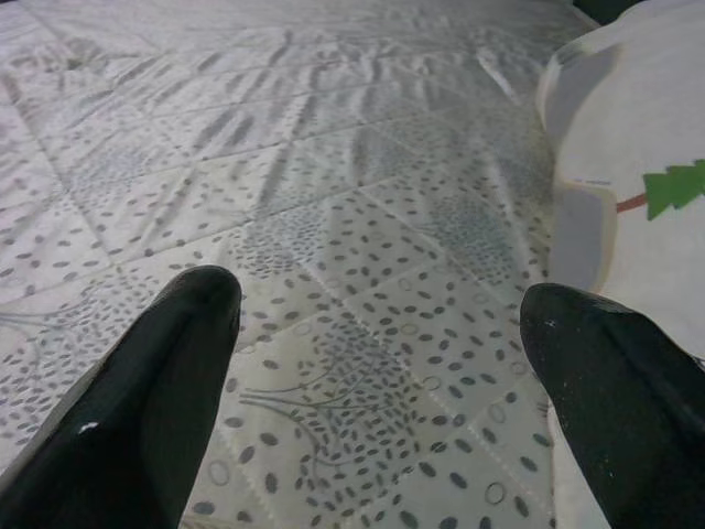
Is the surface at (338, 457) or the surface at (207, 36) the nearer one? Tell me briefly.

The surface at (338, 457), I think.

Based on this photo, what's the distance between the surface at (635, 366) and the surface at (91, 197)? Tell me briefly.

Somewhere around 37 centimeters.

In this picture, how far from the camera is the surface at (91, 197)? Answer in a sentence.

It's 34 centimeters away.

